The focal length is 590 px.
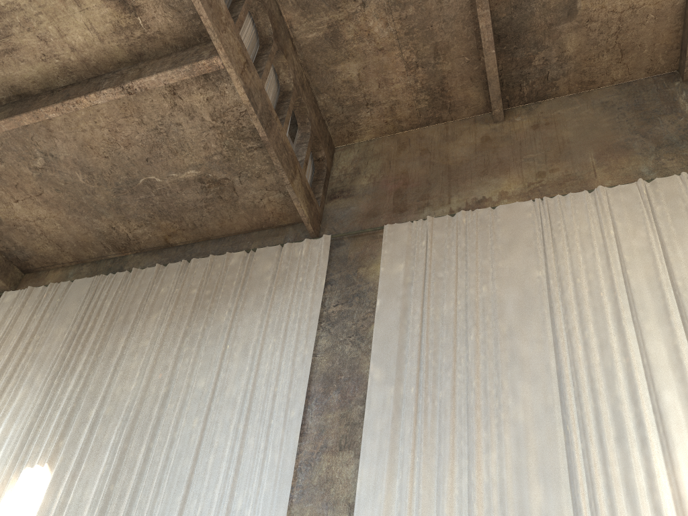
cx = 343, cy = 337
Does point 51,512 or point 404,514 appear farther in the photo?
point 51,512

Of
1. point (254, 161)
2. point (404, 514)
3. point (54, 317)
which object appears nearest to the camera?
point (404, 514)

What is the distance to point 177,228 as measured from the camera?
1178 cm

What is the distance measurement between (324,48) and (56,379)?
7686 millimetres

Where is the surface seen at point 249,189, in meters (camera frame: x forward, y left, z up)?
(10.78, 1.72, 2.70)

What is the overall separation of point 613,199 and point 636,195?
317 mm

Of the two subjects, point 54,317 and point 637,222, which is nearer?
point 637,222

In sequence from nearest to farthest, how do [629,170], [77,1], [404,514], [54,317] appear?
1. [404,514]
2. [77,1]
3. [629,170]
4. [54,317]

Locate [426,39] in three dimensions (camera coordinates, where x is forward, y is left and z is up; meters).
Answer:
(10.44, -1.47, 5.28)

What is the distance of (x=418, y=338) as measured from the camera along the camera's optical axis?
8480 mm

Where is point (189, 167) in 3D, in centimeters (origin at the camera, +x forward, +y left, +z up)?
(1051, 274, 303)

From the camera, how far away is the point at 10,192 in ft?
37.6

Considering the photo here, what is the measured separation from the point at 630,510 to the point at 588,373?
177 cm

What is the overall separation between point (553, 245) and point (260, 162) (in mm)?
5082

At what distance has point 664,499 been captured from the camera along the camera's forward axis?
20.4 feet

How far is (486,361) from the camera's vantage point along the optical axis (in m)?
7.95

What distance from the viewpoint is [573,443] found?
22.4 feet

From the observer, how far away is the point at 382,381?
27.3 feet

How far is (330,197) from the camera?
37.6ft

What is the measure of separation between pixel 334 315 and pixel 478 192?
3.33m

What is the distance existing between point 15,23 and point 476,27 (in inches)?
288

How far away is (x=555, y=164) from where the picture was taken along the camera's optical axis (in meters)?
10.0
